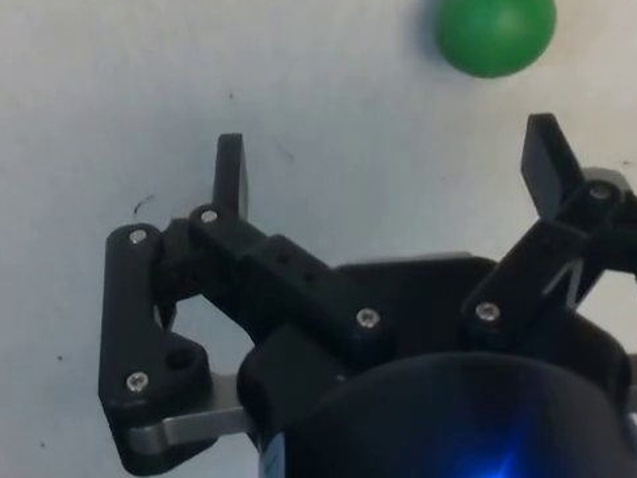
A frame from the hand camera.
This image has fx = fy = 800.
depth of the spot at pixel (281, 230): 39.5 centimetres
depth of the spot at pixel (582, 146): 35.8 centimetres
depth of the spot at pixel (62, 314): 44.0 centimetres
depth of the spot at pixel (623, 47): 33.0 centimetres
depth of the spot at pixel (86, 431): 50.1 centimetres
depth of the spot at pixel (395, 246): 39.7 centimetres
